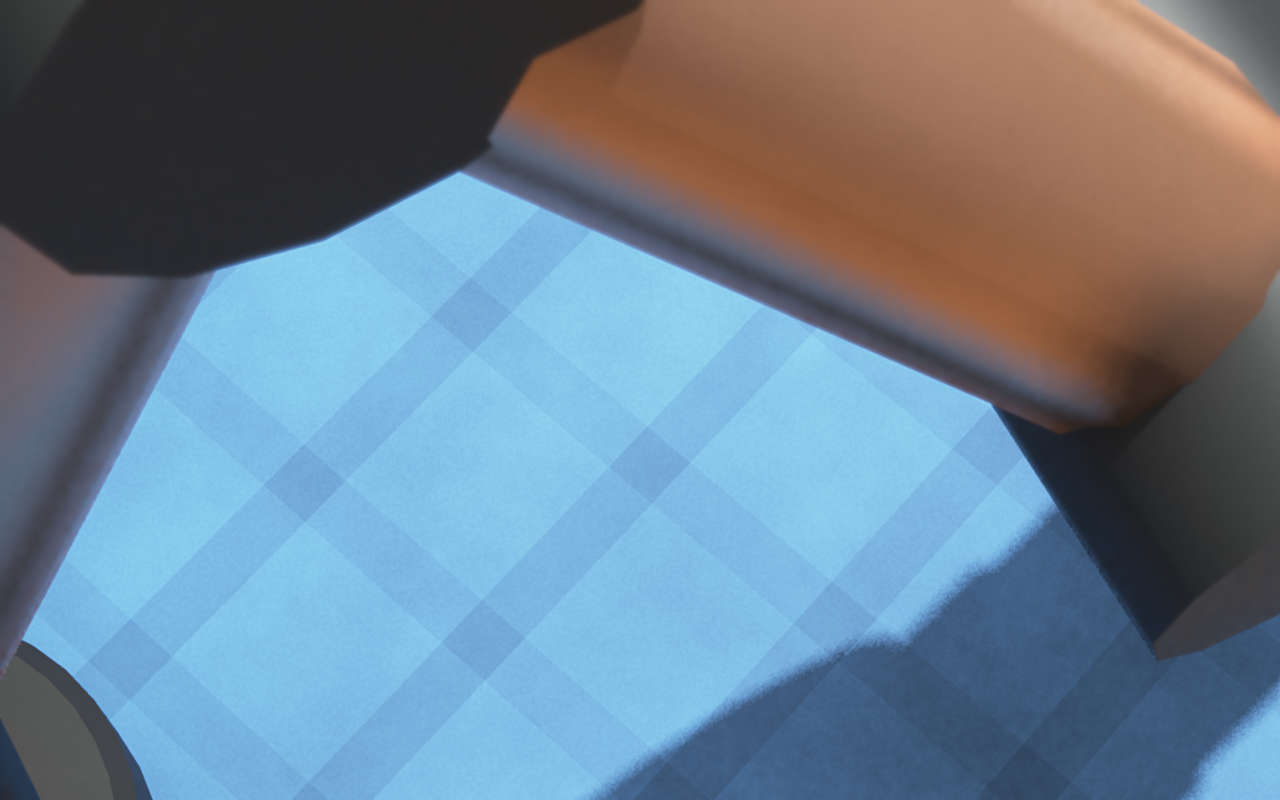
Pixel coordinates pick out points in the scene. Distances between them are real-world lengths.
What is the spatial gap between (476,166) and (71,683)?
271 mm

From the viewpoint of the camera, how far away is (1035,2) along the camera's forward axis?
0.35 meters

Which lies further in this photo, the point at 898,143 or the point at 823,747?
the point at 823,747

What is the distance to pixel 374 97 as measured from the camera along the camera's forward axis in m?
0.29

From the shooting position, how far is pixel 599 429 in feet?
2.01

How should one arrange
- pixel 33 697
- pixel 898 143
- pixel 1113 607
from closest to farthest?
pixel 898 143
pixel 33 697
pixel 1113 607

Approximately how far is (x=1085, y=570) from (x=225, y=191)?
1.140 ft

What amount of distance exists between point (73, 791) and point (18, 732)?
0.055ft

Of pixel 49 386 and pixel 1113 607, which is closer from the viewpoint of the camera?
pixel 49 386

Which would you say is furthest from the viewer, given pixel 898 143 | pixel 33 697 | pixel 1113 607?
pixel 1113 607

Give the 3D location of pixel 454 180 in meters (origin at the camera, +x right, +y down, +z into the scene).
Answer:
(-0.042, -0.050, 0.634)

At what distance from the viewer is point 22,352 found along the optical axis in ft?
1.08

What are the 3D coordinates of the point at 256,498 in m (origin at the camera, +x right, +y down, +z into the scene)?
(-0.083, 0.021, 0.607)

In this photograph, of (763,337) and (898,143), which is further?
(763,337)

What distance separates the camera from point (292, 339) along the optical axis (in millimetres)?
620

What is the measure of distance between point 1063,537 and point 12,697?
223 millimetres

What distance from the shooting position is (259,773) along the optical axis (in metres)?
0.59

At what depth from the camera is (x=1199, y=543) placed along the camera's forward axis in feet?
1.27

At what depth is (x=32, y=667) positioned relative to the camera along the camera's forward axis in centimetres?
55.8

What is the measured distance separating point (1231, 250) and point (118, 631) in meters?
0.30

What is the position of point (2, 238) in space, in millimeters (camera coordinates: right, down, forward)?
(-70, -18, 310)

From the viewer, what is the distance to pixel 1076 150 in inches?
13.79

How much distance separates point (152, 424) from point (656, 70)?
1.076ft
